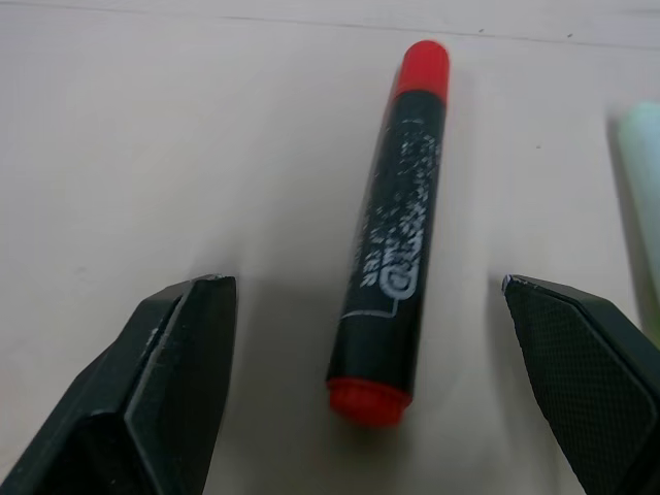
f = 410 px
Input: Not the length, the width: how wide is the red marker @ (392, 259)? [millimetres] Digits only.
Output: 18
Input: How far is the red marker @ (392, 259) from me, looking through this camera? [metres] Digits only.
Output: 0.092
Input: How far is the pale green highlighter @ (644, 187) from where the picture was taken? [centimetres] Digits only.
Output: 12.4
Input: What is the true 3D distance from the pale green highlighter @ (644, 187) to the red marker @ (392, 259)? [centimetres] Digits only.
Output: 9.2
